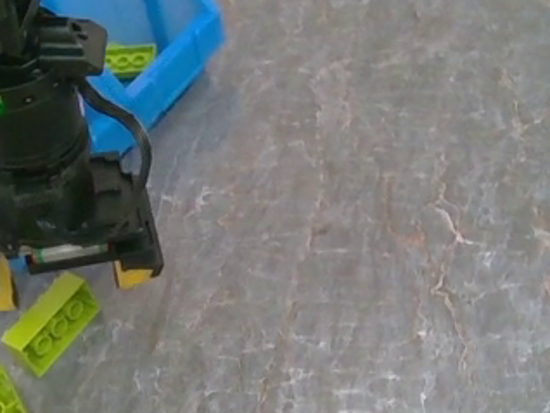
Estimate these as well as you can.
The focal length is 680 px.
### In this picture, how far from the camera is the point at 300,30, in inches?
I'd say 27.3 inches.

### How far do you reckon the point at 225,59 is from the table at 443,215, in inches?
They're about 11.5 inches apart.

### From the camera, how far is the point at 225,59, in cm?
Close to 67.3 centimeters.

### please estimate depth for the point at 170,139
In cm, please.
59.0 centimeters from the camera.

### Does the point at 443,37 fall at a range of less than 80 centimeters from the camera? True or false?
true

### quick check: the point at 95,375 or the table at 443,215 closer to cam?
The point at 95,375.

